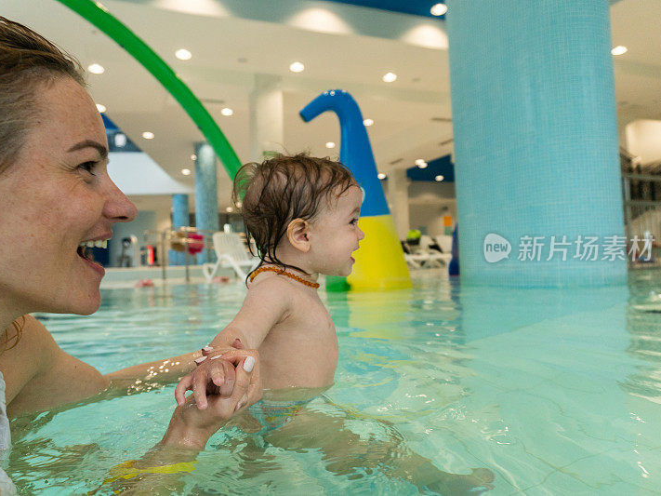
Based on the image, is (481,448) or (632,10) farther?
(632,10)

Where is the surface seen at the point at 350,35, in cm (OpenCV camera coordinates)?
(33, -358, 875)

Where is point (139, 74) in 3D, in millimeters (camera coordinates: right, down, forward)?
(-3704, -3359, 9967)

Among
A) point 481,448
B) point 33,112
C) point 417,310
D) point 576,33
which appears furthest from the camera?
point 576,33

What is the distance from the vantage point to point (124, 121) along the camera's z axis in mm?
13342

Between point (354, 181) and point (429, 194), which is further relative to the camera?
point (429, 194)

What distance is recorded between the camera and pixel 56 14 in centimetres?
742

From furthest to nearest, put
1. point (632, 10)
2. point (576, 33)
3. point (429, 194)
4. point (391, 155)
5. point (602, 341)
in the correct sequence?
point (429, 194) → point (391, 155) → point (632, 10) → point (576, 33) → point (602, 341)

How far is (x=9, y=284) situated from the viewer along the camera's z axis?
76 cm

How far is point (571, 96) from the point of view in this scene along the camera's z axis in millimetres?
4889

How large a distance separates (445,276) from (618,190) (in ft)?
10.8

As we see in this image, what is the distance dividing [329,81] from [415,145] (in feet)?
21.9

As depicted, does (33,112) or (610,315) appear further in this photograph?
(610,315)

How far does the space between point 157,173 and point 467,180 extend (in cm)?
1855

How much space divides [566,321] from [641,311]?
57cm

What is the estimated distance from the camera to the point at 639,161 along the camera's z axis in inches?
563

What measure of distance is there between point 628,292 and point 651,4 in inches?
253

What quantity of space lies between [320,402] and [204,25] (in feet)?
26.2

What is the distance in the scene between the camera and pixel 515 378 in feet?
5.17

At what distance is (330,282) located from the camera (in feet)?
17.9

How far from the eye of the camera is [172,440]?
930 millimetres

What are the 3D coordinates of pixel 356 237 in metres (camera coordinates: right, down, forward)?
(0.08, -0.03, 1.58)

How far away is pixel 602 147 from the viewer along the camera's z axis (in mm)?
4963
